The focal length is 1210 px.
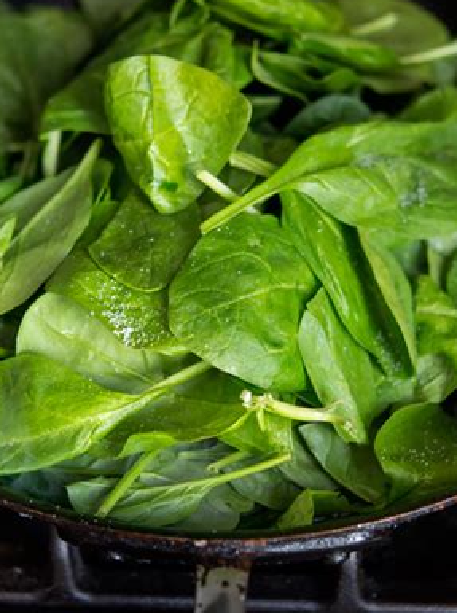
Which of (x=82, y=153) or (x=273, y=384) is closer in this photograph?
(x=273, y=384)

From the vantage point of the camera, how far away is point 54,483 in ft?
1.82

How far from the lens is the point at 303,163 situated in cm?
59

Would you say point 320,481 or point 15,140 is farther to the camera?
point 15,140

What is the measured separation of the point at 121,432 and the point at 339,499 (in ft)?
0.35

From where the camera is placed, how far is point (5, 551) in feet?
2.06

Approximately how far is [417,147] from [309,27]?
0.09m

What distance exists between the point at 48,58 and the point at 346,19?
0.18 meters

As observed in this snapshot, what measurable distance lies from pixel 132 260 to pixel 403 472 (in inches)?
6.2

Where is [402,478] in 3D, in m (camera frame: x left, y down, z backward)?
(-0.08, 0.08, -0.54)

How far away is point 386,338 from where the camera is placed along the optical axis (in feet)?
1.93

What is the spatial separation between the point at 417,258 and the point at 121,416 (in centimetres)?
19

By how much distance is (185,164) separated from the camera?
0.58m

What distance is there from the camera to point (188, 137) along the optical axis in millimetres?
576

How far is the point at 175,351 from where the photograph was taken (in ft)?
1.78

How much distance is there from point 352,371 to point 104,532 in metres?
0.14

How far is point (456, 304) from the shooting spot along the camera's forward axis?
2.02 ft

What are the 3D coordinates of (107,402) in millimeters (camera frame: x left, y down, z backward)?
(55, 43, -541)

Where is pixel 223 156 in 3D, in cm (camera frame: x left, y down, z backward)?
(0, -7, -58)

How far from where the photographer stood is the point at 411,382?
0.59 metres
